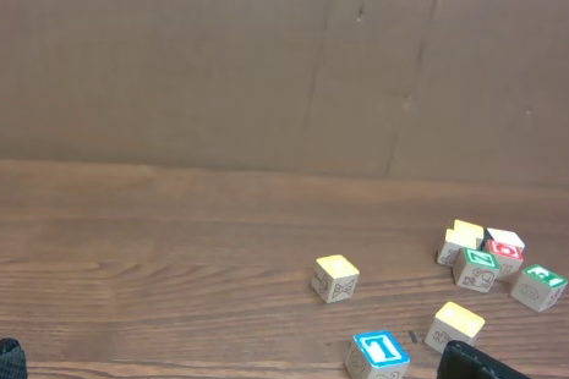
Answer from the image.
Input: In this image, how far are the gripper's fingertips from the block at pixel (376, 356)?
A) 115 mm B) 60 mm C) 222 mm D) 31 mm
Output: C
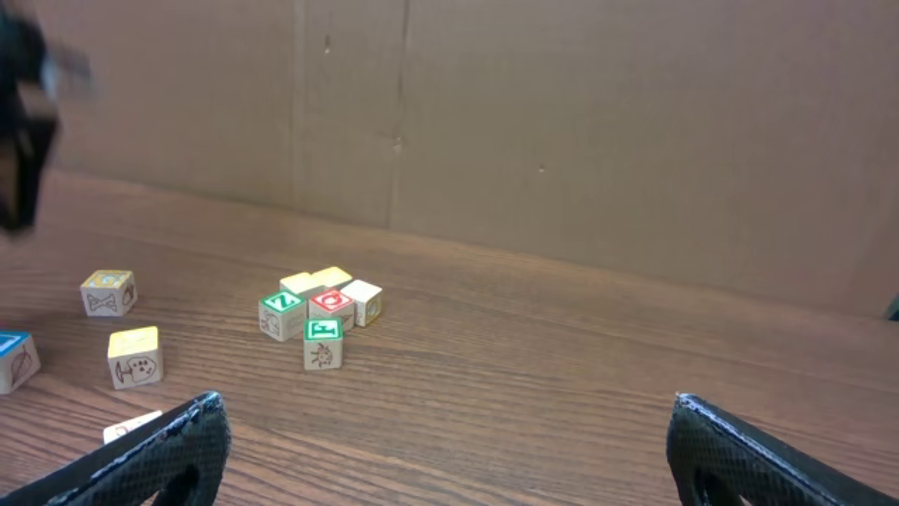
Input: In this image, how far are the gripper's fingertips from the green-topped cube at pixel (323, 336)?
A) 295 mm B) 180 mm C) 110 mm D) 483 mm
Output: A
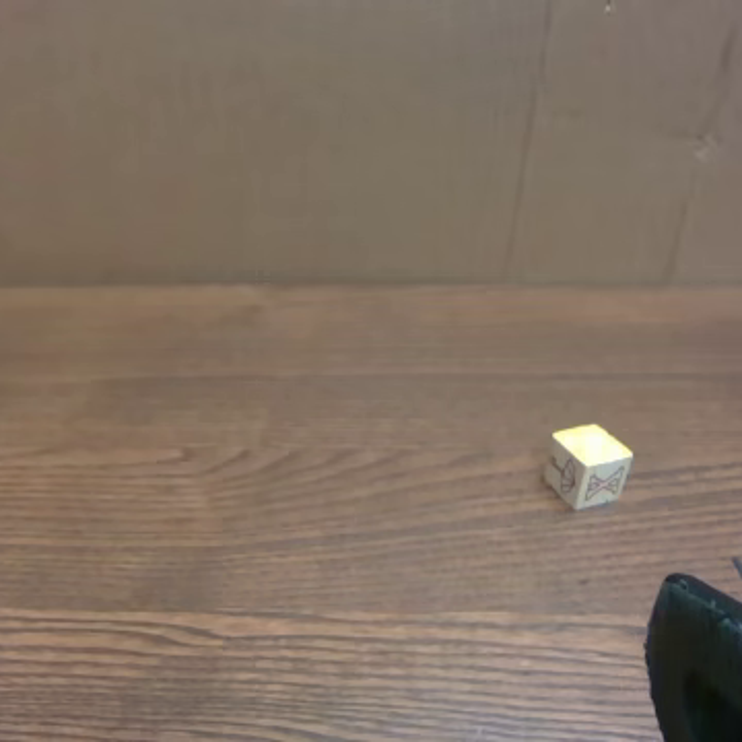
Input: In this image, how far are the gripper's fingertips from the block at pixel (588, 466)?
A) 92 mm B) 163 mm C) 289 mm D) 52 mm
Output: C
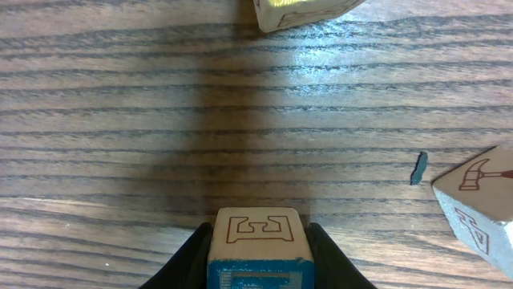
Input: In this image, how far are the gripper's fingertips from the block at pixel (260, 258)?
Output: 22 mm
